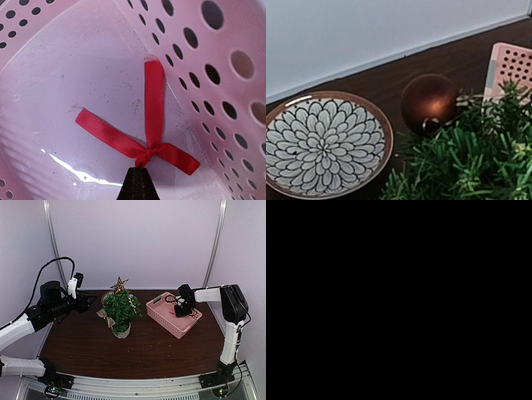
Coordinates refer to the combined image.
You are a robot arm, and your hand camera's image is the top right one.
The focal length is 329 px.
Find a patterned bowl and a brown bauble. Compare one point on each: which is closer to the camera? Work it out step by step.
Patterned bowl: pixel (321, 144), depth ≈ 47.3 cm
Brown bauble: pixel (429, 101), depth ≈ 23.5 cm
Comparison: 23.5 < 47.3
Closer: brown bauble
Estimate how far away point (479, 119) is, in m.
0.213
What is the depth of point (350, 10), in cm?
59.1
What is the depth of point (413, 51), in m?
0.728
